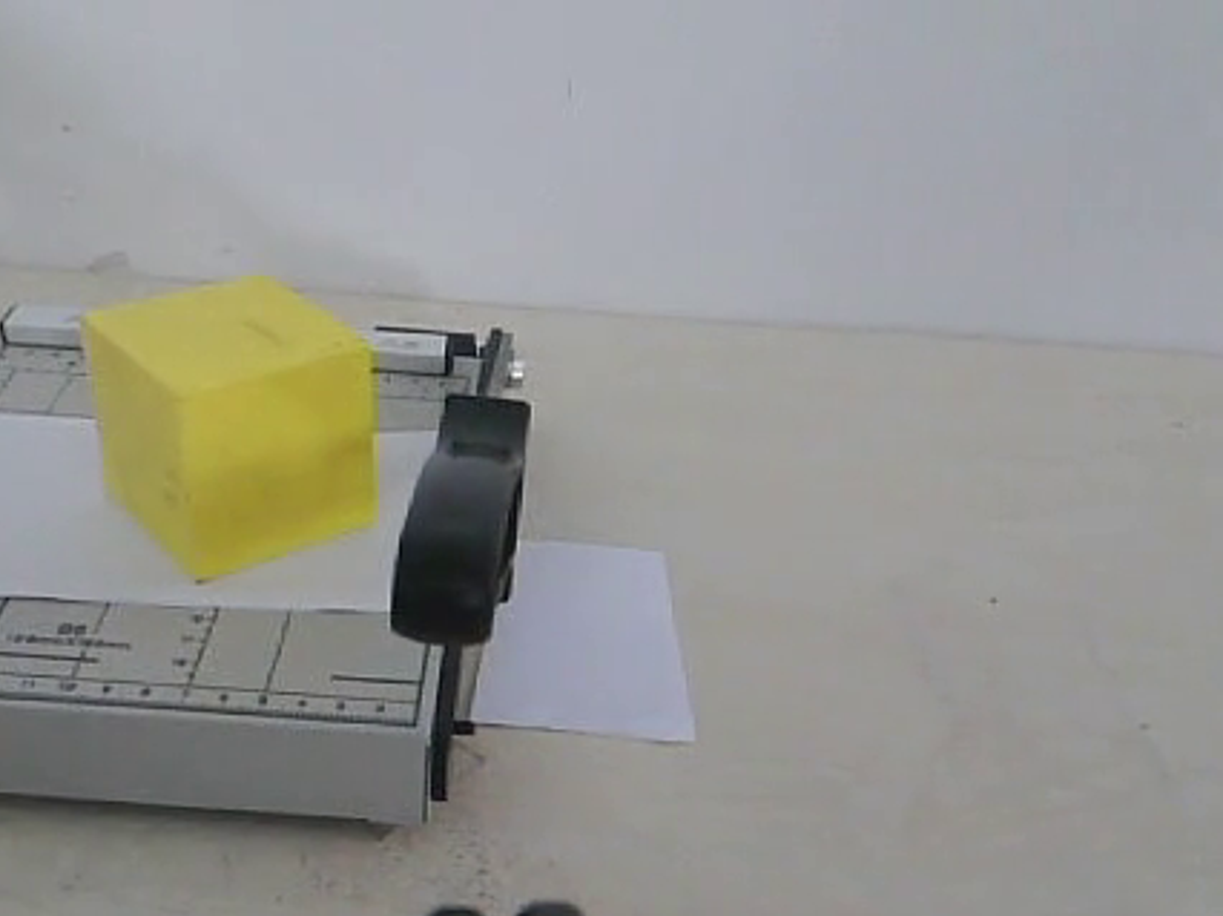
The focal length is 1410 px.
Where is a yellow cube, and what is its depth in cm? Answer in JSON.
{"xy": [233, 389], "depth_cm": 37.5}
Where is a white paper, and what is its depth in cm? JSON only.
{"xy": [584, 659], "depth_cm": 44.5}
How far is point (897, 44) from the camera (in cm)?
57.8
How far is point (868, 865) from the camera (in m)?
0.378
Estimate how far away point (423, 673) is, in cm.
37.4
